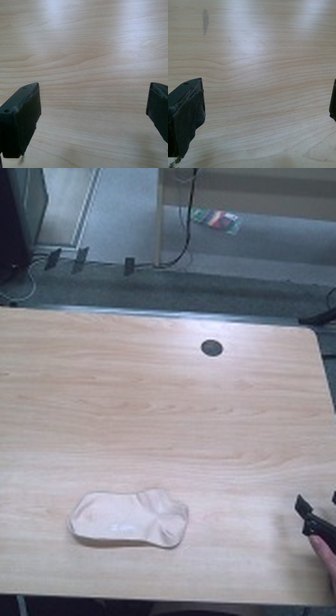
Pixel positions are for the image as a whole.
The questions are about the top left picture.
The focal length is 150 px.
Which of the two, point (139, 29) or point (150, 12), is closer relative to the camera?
point (139, 29)

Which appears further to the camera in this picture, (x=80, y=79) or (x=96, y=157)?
(x=80, y=79)

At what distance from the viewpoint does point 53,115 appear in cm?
14.4

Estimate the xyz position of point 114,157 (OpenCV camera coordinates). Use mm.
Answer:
(22, 54, 111)

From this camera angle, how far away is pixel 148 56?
6.95 inches

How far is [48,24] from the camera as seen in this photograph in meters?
0.28

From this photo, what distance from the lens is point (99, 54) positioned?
0.637 ft

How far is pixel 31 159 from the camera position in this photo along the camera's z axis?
0.393 ft

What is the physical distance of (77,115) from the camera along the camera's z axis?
14.0 centimetres

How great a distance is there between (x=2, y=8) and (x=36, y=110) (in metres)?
0.40

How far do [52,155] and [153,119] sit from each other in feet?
0.26

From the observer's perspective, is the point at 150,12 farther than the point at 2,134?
Yes

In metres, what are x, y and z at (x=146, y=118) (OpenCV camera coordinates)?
(0.052, 0.029, 0.127)

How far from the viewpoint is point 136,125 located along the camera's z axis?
0.410ft

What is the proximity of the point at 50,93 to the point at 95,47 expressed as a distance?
0.09 m

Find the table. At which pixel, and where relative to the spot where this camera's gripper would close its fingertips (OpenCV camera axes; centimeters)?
[73,45], offset (-2.2, -6.1, 10.4)

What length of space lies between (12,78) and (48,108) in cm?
7.5

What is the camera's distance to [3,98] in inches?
6.68
